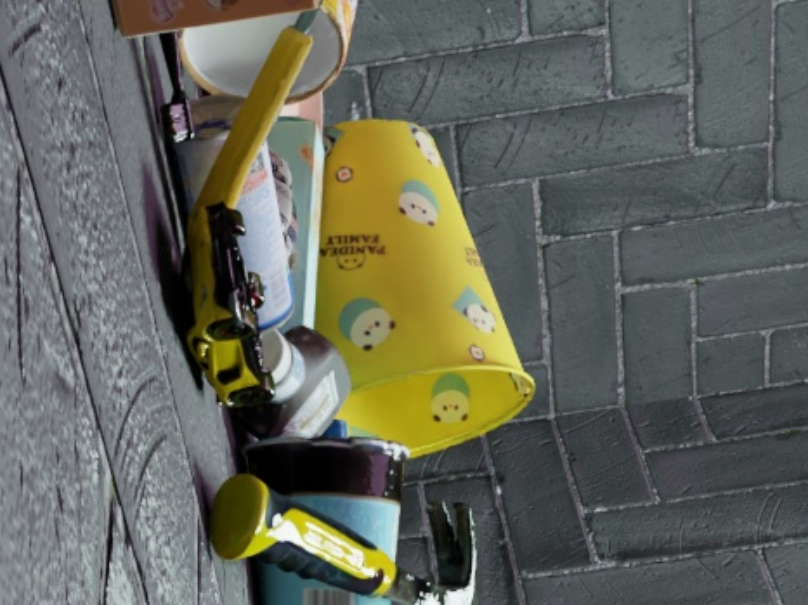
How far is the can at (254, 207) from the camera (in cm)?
91.0
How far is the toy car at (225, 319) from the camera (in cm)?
82.2
